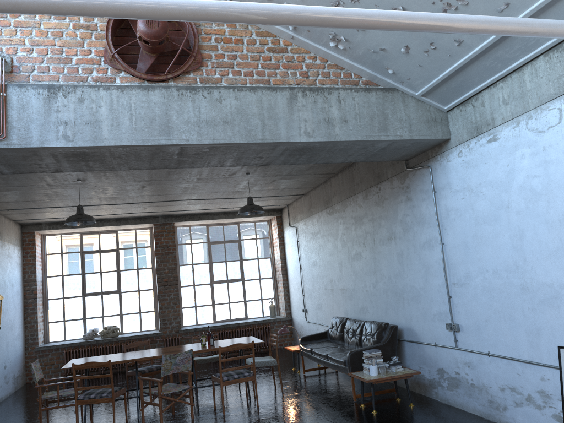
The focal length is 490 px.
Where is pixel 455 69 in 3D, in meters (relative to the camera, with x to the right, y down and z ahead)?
(1.90, -1.55, 5.35)

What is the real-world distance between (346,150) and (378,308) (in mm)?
3392

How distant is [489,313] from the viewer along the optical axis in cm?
566

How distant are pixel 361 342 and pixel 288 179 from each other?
3.58 meters

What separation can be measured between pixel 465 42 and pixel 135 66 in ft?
11.9

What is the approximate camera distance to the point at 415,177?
7.03 metres

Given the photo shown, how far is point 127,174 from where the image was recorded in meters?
8.34

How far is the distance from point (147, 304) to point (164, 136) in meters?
9.34

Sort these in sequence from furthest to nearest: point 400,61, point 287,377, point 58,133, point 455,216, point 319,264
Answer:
point 319,264 > point 287,377 > point 455,216 > point 400,61 > point 58,133

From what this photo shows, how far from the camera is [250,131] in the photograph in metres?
5.50

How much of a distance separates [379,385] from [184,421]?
3187 millimetres

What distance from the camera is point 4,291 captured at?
1059 centimetres

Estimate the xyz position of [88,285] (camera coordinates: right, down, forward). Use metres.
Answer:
(-5.25, 2.00, 13.28)

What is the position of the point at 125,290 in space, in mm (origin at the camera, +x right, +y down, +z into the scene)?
(-4317, 2185, 13503)

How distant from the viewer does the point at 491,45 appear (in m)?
4.85

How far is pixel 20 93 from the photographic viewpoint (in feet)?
16.2

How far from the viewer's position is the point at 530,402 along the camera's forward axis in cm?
512

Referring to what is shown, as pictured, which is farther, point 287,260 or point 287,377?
point 287,260

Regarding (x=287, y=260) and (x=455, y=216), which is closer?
(x=455, y=216)

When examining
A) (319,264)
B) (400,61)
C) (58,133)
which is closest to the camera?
(58,133)

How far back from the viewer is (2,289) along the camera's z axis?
10.4 metres

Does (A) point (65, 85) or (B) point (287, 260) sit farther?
(B) point (287, 260)

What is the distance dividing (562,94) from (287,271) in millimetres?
10111
